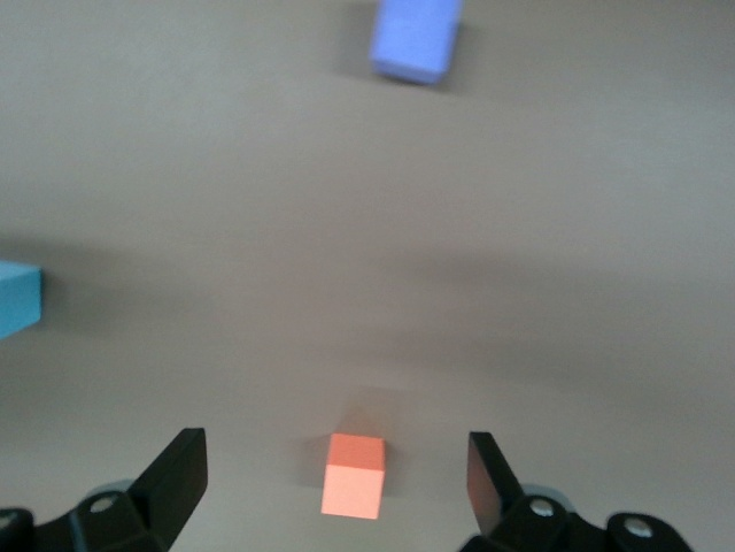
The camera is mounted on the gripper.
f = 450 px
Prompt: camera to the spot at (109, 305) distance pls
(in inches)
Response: 18.9in

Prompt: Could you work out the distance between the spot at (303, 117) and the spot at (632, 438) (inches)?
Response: 20.4in

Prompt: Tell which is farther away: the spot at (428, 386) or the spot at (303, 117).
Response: the spot at (428, 386)

